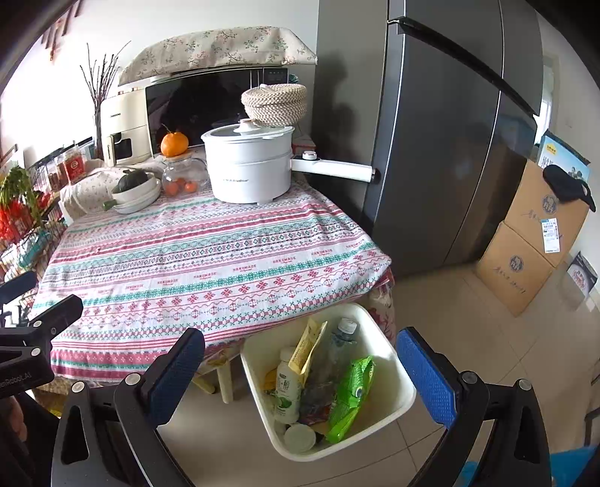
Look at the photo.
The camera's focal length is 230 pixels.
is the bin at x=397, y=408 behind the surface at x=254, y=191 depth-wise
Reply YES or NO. NO.
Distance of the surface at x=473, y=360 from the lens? 55.3 centimetres.
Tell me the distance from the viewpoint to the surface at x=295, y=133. 72.4 centimetres.
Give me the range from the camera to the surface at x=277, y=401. 38.5 centimetres.
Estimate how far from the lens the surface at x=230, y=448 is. 38.4 centimetres.
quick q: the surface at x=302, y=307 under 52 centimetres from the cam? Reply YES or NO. YES.
